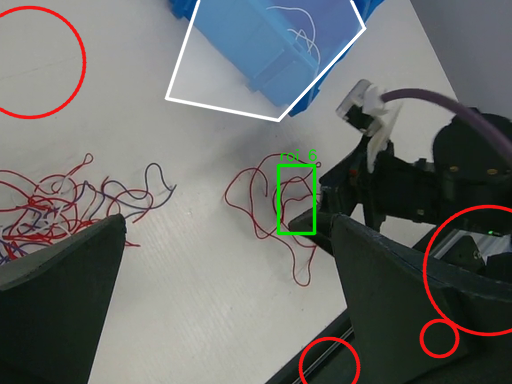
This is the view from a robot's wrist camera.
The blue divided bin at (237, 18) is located 32.0 cm from the end effector's fingertips.
